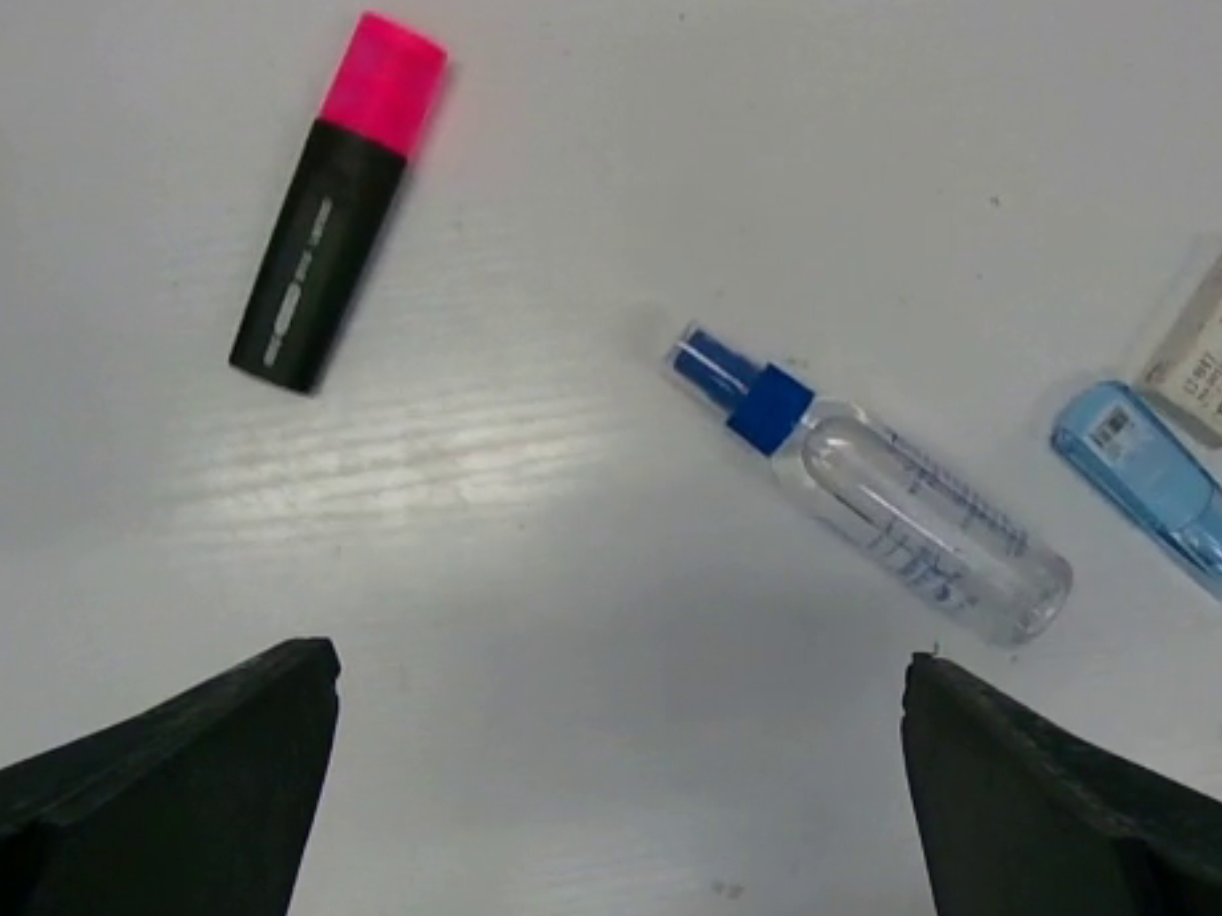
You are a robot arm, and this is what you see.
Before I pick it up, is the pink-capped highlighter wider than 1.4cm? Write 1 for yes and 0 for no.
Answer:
1
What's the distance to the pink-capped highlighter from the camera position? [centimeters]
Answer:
Close to 28cm.
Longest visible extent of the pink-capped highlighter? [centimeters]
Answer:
around 10cm
